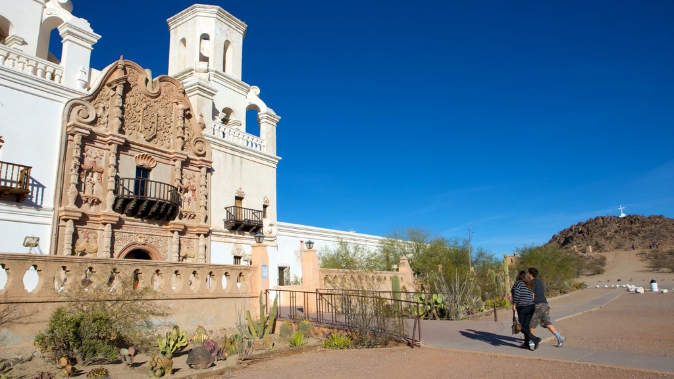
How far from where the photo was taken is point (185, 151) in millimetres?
20281

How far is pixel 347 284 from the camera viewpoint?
732 inches

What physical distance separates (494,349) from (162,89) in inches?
684

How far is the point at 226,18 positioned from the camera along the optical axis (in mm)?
26344

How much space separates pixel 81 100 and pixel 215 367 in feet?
40.9

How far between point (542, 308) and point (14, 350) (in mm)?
10640

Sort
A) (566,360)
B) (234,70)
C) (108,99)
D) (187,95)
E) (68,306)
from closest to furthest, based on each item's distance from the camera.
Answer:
(566,360) < (68,306) < (108,99) < (187,95) < (234,70)

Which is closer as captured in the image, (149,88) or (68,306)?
(68,306)

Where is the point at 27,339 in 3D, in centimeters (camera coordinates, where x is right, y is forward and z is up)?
(-619, 877, -301)

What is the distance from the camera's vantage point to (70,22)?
17156 millimetres

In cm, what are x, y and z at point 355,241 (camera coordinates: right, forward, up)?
(145, 3400, -400)

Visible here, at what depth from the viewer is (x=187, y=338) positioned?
11.3 m

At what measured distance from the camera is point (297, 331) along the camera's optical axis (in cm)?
1220

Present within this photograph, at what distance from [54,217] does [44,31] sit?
1107 cm

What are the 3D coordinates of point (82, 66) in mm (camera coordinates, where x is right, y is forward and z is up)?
(-10049, 17344, 4849)

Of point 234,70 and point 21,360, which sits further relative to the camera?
point 234,70

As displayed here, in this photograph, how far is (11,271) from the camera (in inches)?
344

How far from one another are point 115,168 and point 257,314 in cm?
839

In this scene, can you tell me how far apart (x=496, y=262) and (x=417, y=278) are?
9.11 meters

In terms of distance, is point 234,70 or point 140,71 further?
point 234,70

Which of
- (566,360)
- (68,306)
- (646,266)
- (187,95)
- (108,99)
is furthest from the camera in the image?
(646,266)

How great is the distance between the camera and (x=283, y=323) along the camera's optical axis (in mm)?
13352

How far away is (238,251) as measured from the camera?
861 inches
